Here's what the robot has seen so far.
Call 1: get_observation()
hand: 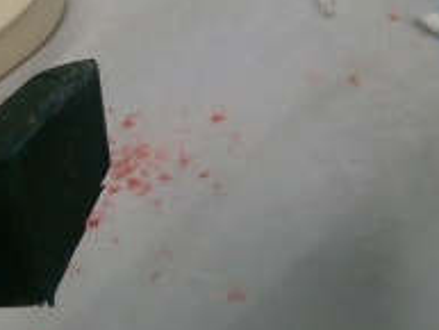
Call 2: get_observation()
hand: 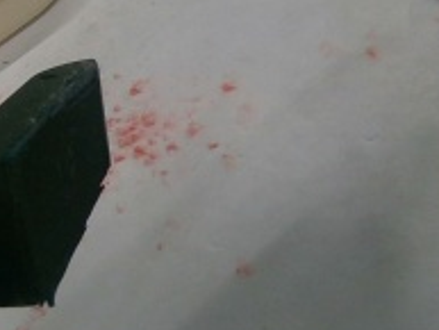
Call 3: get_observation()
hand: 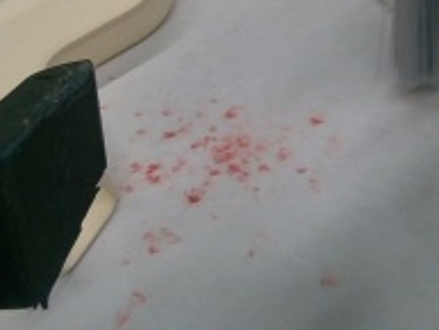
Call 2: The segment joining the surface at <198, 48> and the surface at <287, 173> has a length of 5.8 cm.
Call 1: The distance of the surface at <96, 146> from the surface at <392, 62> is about 9.9 cm.
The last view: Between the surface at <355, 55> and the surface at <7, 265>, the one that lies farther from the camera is the surface at <355, 55>.
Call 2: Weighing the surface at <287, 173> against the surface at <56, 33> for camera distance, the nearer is the surface at <287, 173>.
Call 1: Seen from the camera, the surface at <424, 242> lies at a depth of 12.4 cm.
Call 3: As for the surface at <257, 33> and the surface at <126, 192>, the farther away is the surface at <257, 33>.
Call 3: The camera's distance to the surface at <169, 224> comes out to 16.7 cm.
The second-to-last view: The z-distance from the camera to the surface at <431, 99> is 13.4 cm.
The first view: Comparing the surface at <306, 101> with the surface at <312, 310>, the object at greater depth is the surface at <306, 101>.
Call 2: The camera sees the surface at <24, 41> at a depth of 19.5 cm.
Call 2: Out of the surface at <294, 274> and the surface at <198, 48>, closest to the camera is the surface at <294, 274>.
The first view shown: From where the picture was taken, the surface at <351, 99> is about 15.1 cm away.
